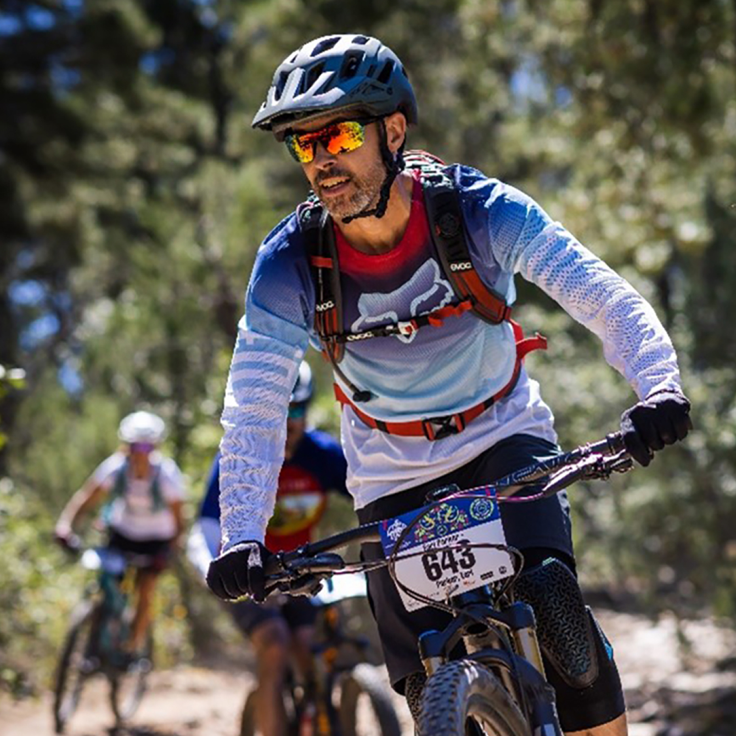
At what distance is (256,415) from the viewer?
3.33 m

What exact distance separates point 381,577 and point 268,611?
2.67m

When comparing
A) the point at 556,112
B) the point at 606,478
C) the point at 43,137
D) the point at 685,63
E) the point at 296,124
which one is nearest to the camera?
the point at 606,478

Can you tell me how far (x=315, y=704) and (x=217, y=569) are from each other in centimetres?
326

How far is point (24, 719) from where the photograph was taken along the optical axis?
9249 millimetres

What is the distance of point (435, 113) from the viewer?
14.5 meters

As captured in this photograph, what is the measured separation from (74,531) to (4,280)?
1147 cm

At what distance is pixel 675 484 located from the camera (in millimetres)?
8555

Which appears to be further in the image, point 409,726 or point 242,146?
point 242,146

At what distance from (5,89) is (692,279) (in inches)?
469

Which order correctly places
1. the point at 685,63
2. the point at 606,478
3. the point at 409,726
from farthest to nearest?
the point at 685,63 > the point at 409,726 > the point at 606,478

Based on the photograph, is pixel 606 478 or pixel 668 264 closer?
pixel 606 478

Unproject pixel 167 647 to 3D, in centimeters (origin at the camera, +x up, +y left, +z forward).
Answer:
(-253, 182, 1230)

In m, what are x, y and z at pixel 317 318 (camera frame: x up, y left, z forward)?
(0.13, 0.13, 3.46)

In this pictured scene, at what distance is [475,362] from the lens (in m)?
3.45

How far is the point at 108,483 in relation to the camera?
931cm

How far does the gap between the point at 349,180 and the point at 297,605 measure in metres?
3.28

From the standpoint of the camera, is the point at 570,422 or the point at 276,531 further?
the point at 570,422

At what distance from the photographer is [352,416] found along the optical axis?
12.0 ft

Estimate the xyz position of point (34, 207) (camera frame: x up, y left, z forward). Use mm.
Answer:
(2319, 4812, 19609)

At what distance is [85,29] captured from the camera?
1888cm

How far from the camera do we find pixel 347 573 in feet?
9.84

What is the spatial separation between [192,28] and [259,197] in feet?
37.3
